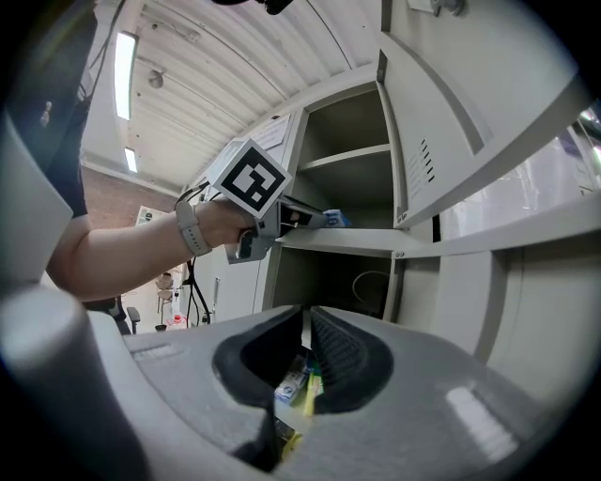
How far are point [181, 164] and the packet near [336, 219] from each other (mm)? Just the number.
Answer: 4023
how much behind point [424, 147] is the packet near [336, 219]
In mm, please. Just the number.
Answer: 152
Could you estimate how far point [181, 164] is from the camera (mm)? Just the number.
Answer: 2502
